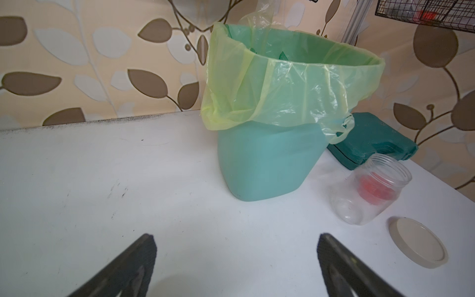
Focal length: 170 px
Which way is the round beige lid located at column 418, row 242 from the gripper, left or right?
Right, that's it.
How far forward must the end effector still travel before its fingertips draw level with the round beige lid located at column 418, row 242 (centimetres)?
Approximately 14 cm.
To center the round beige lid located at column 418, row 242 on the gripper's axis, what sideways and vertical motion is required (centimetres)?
Move 34 cm to the right and 20 cm down.
